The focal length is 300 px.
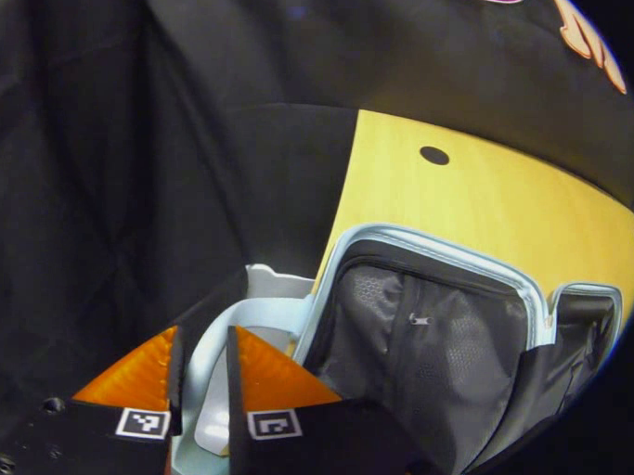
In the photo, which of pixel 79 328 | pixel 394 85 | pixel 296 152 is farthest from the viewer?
pixel 296 152

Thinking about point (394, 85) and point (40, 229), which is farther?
point (394, 85)

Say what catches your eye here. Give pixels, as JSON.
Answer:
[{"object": "suitcase", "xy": [434, 337]}]

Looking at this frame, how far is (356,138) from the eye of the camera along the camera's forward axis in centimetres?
47.9

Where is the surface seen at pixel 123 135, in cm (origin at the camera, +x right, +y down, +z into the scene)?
(-28.4, -17.8, 35.5)

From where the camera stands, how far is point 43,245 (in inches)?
10.04

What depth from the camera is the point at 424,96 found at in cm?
50.4

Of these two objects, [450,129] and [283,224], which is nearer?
[450,129]

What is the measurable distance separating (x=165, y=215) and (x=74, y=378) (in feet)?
1.363

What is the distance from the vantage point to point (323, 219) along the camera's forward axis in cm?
79.0

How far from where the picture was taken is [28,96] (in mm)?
172

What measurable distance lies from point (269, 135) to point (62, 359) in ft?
2.092

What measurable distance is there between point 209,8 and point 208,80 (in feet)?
0.546

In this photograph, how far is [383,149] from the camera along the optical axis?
46.5cm

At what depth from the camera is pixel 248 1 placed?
1.178 feet

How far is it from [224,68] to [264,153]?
232 mm

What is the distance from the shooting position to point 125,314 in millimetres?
463

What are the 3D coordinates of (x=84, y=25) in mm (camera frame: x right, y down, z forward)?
(-270, -324, 201)
